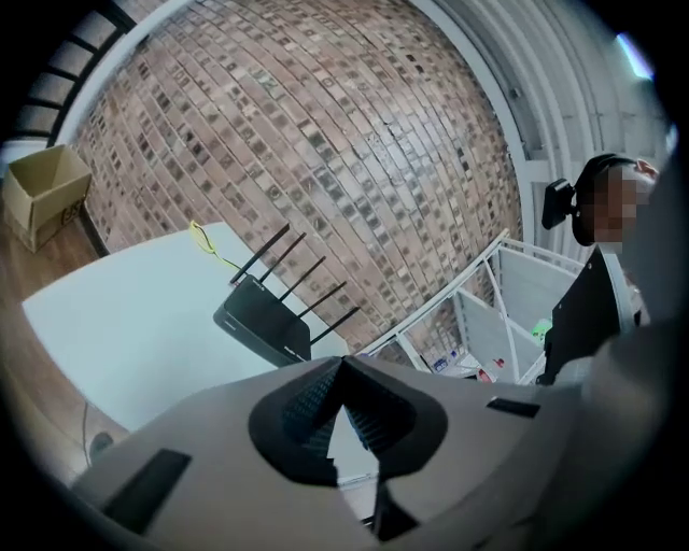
sensor-to-router at (x=262, y=321) distance:
13.2 in
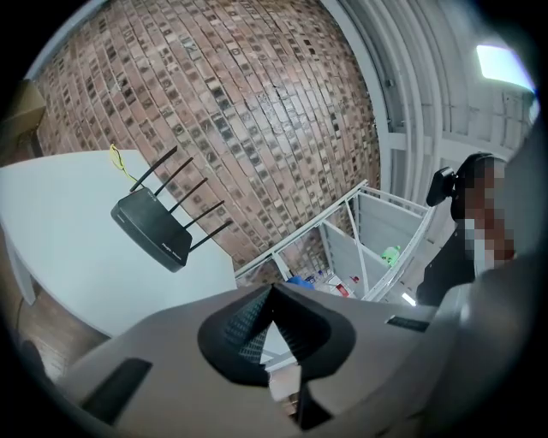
sensor-to-pixel (x=184, y=180) distance:
22.2 in
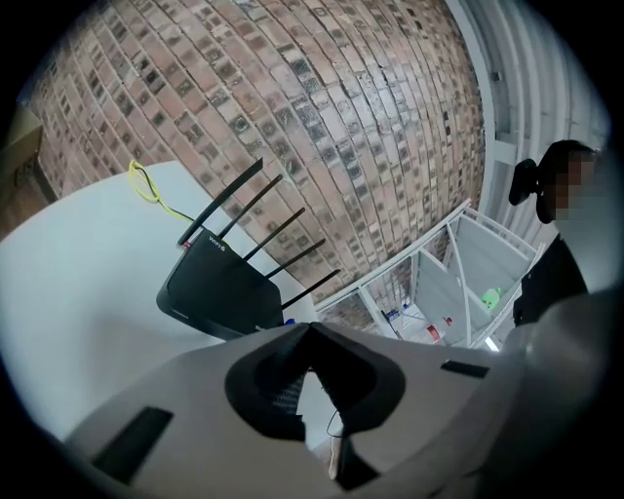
sensor-to-pixel (x=323, y=221) distance:
23.5 in
